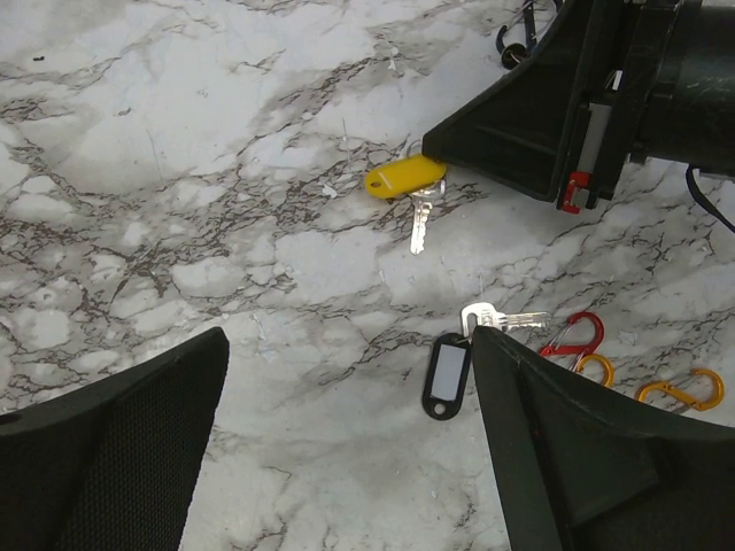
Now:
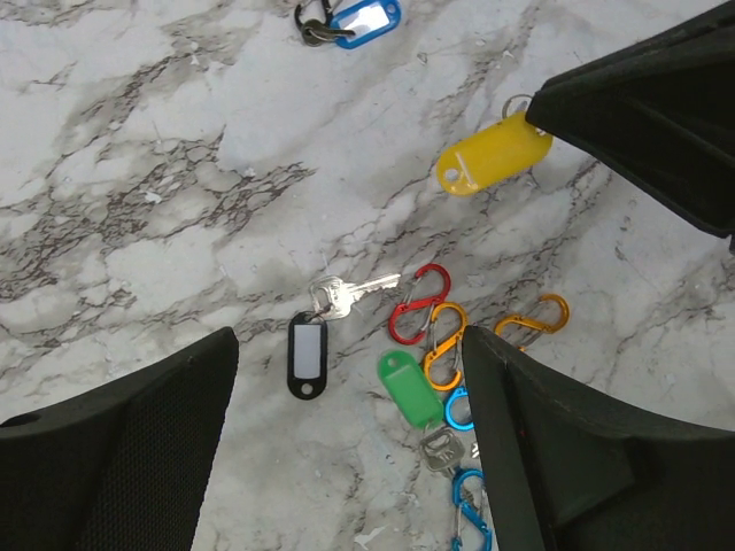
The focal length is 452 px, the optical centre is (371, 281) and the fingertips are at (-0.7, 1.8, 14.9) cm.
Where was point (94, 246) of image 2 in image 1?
[268, 227]
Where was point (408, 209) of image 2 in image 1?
[573, 251]
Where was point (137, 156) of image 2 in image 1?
[322, 149]
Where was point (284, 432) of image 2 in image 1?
[409, 446]
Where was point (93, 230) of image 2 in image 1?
[270, 212]
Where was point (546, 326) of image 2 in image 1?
[695, 401]
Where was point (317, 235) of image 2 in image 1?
[478, 260]
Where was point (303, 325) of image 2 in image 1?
[449, 346]
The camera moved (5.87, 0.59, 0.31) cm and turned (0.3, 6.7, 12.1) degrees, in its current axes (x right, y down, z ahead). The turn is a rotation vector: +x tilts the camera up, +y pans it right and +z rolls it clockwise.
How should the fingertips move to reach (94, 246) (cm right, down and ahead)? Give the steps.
In image 1: (268, 227)
Lens distortion: small
Without the rotation = (268, 227) rotated by (-0.3, -6.7, -12.1) degrees = (202, 257)
Parallax in x = 202 − 94 = 108 px
Pixels from centre = 202 − 371 = -169 px
Depth = (focal length × move right − pixels from centre × move ahead) / parallax = (452 × 5.87 − (-169) × 0.31) / 108 = (2653.24 − (-52.39)) / 108 = 2705.63 / 108 = 25.1 cm
Right of the camera ≈ -15.6 cm
Down from the camera ≈ -2.0 cm
From the fingertips = (right, down, depth) − fingertips = (-15.6, -2.0, 25.1) − (-0.7, 1.8, 14.9) = (-14.9, -3.8, 10.2) cm
If I closed now, would that point be between the fingertips? no
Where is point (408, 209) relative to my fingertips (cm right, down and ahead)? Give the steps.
In image 1: (573, 251)
Lens distortion: small
Without the rotation = (573, 251) rotated by (-0.3, -6.7, -12.1) degrees = (503, 220)
Parallax in x = 503 − 408 = 95 px
Pixels from centre = 503 − 371 = 132 px
Depth = (focal length × move right − pixels from centre × move ahead) / parallax = (452 × 5.87 − 132 × 0.31) / 95 = (2653.24 − 40.92) / 95 = 2612.32 / 95 = 27.5 cm
Right of the camera = (x − centre x) × depth / focal length = (408 − 371) × 27.5 / 452 = 2.3 cm
Down from the camera = (y − centre y) × depth / focal length = (209 − 281) × 27.5 / 452 = -4.4 cm
From the fingertips = (right, down, depth) − fingertips = (2.3, -4.4, 27.5) − (-0.7, 1.8, 14.9) = (3.0, -6.2, 12.6) cm
If I closed now, would that point be between the fingertips? no
